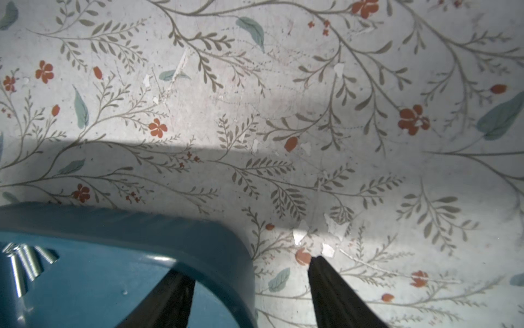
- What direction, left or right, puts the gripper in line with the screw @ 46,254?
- Left
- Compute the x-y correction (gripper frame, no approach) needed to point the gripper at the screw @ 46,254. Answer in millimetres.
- Left by 180 mm; down by 50 mm
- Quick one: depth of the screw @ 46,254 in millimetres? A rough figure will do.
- 157 mm
